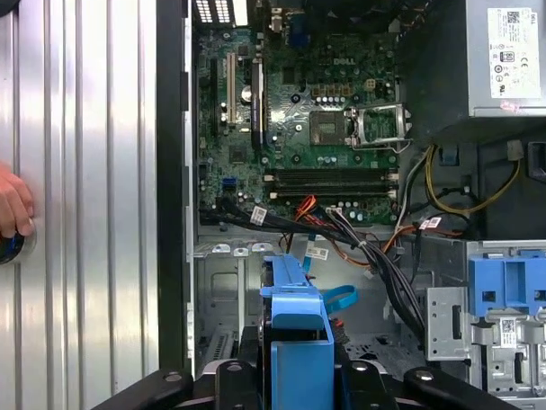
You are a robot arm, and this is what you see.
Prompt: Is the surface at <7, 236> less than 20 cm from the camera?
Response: no

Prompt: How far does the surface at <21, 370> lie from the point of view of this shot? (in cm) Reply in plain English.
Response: In this image, the depth of the surface at <21, 370> is roughly 44.1 cm.

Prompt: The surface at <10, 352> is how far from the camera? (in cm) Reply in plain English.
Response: The distance between the lens and the surface at <10, 352> is 44.0 cm.

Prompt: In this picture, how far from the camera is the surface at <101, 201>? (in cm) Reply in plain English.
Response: From the viewpoint of this photo, the surface at <101, 201> is 44.8 cm away.

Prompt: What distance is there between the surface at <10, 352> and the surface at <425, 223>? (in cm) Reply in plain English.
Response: The real-world distance between the surface at <10, 352> and the surface at <425, 223> is approximately 52.2 cm.

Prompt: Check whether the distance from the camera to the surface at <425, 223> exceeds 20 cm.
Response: yes

